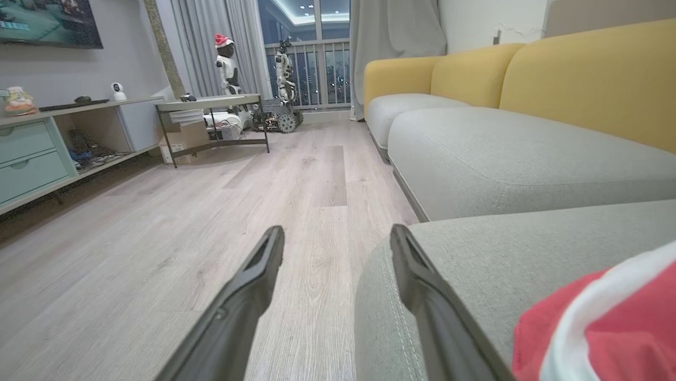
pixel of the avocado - Can't see any avocado
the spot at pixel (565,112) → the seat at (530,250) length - 1.039 m
